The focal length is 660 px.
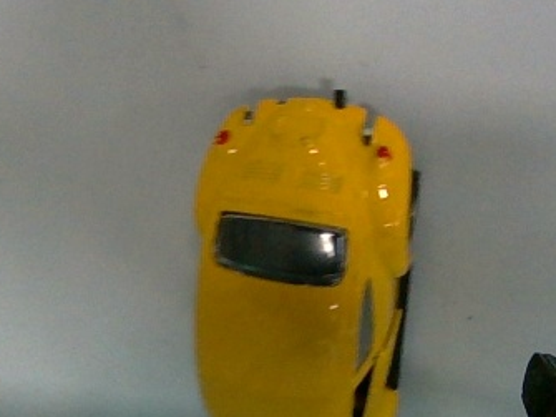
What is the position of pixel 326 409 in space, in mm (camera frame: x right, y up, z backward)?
(10, -41, -138)

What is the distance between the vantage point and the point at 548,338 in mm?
167

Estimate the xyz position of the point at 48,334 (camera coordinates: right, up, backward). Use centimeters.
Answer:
(-8.1, -4.5, -22.6)

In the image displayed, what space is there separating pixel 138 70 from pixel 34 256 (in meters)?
0.08

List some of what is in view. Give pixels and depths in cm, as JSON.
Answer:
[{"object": "toy", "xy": [304, 294], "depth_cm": 12.8}]

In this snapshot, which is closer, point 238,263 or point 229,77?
point 238,263

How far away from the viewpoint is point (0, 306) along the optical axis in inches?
8.99

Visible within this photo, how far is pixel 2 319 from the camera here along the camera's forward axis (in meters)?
0.23

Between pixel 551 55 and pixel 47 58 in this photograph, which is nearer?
pixel 551 55

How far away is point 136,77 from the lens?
16.5cm

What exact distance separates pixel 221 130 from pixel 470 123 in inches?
2.07

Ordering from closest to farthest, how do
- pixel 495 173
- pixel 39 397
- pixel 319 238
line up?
pixel 319 238 < pixel 495 173 < pixel 39 397

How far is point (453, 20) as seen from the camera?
5.45 inches

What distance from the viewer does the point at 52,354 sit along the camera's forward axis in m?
0.23

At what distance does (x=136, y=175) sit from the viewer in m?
0.18

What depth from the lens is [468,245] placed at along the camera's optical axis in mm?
160

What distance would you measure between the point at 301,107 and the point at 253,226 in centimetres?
2.6

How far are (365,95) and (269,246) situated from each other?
0.04 meters
